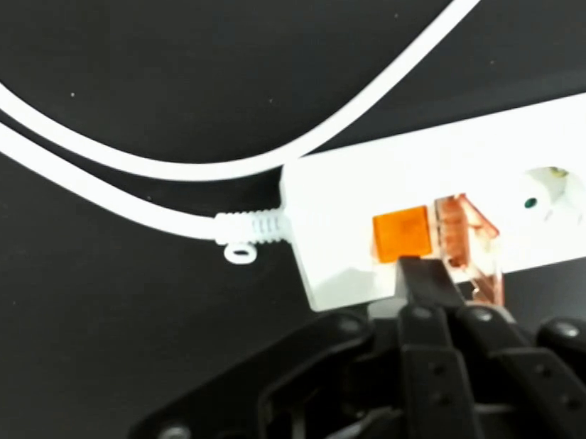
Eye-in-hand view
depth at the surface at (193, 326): 25 centimetres
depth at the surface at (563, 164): 17 centimetres
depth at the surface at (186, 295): 24 centimetres
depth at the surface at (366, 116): 20 centimetres
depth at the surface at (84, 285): 24 centimetres
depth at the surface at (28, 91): 19 centimetres
